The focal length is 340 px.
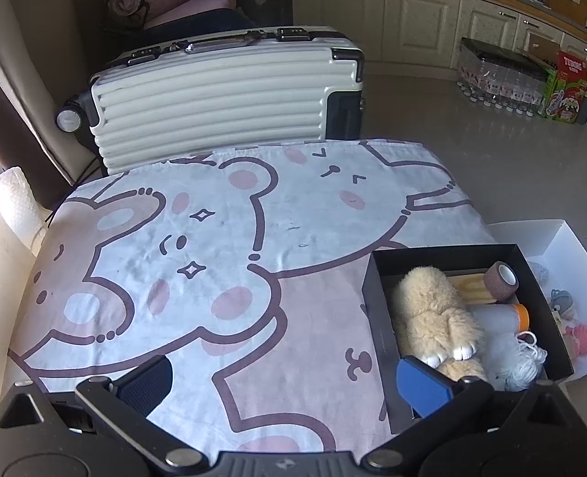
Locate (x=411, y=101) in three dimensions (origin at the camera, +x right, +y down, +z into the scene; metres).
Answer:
(0.451, -0.536, 1.181)

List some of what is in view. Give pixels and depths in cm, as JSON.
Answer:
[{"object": "brown tape roll", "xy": [501, 276], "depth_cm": 34.4}, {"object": "white tray", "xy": [568, 248], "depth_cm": 56.6}, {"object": "fluffy tan plush toy", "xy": [434, 311], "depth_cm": 29.4}, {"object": "white ribbed suitcase", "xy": [217, 92], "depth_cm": 51.9}, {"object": "black box", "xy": [381, 307], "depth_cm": 31.5}]

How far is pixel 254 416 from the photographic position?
0.974 ft

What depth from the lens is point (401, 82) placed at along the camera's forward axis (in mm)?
1307

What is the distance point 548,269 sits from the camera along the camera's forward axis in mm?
590

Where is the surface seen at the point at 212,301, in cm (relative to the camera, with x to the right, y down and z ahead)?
(-9.5, 7.3, 39.0)

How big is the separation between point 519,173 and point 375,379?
92.4 cm

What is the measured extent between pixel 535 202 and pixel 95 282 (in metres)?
1.057

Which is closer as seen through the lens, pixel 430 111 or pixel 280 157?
pixel 280 157

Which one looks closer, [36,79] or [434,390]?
[434,390]

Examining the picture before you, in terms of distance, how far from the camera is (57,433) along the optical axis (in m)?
0.054

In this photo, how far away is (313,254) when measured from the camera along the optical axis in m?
0.436

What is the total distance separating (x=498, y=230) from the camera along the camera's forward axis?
575 millimetres

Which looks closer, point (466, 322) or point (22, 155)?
point (466, 322)

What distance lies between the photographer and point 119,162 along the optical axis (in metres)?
0.571

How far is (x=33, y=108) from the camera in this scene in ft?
1.357

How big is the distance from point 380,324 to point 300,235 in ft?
0.590

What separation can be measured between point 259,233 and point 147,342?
0.205 metres
